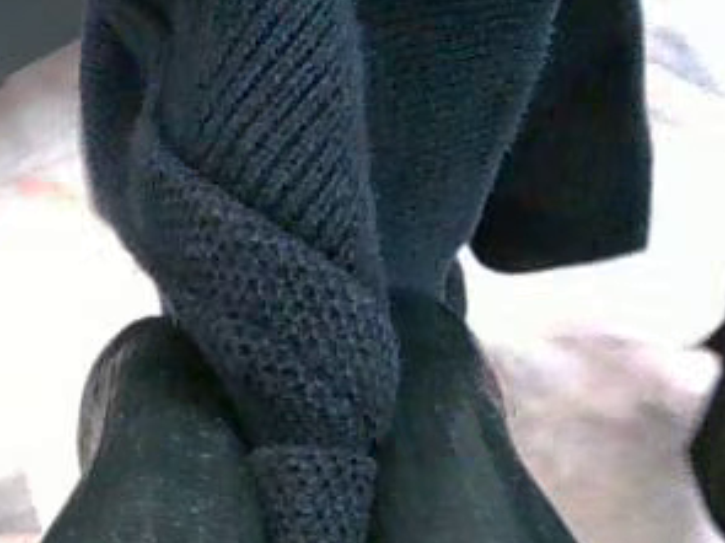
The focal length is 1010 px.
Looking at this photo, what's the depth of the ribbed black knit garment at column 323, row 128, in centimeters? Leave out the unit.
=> 6.6
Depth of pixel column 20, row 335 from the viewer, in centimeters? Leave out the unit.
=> 98.8
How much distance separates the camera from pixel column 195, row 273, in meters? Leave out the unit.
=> 0.066
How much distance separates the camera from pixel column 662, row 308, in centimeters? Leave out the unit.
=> 103.9
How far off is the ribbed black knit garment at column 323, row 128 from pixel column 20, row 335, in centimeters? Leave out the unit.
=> 98.8
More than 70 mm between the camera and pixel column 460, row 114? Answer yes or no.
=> Yes
